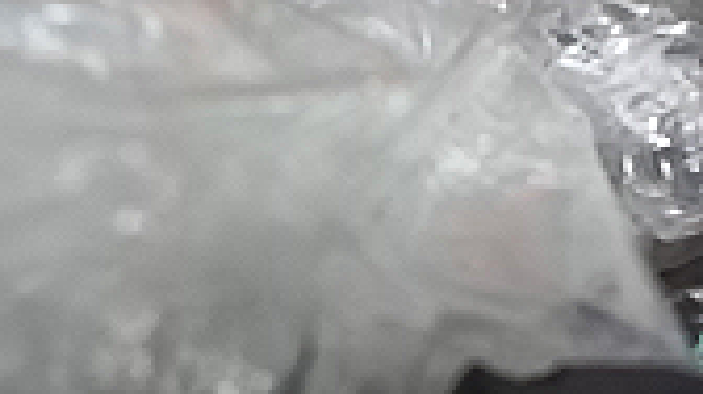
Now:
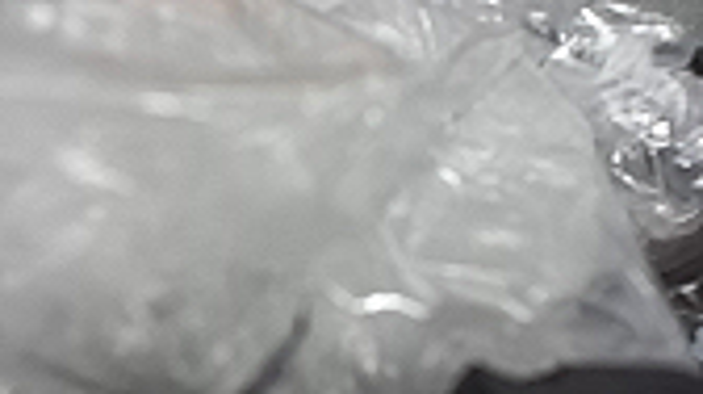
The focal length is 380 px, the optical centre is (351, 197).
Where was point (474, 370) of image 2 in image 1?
on the gripper
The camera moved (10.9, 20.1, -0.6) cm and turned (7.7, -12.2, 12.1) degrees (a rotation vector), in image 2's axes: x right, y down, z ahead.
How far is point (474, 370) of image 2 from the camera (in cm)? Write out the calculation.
Same point in image 1: it moves with the camera, so can't triangulate
Estimated depth ≈ 6.9 cm
